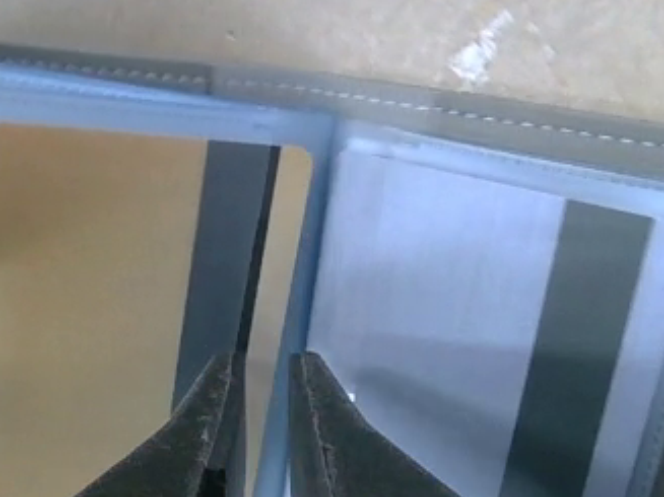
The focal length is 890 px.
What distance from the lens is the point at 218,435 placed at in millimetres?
105

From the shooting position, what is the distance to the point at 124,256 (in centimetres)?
14.9

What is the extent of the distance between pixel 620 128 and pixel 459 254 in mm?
33

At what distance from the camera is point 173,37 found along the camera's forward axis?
173 millimetres

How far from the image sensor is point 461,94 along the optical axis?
0.150m

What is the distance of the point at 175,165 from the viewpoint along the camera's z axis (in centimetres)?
14.7

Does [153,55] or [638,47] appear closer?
[638,47]

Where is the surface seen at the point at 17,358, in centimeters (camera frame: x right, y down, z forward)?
(-5.6, 2.0, 15.3)

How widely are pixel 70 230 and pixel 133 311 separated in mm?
18

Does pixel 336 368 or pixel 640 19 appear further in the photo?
pixel 336 368

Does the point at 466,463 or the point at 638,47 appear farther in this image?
the point at 466,463

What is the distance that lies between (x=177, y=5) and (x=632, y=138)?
0.088m

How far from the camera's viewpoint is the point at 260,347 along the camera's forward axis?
0.159 metres

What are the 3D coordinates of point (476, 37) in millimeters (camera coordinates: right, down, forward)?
(23, -34, 147)

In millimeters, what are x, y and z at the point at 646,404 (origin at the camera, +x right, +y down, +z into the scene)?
(50, 25, 144)

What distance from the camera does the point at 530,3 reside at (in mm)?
142

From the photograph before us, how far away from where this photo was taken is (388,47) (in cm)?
15.4

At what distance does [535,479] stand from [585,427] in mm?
13

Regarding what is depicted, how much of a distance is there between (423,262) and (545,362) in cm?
2.7

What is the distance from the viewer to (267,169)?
150mm

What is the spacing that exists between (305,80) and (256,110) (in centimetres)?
1.6
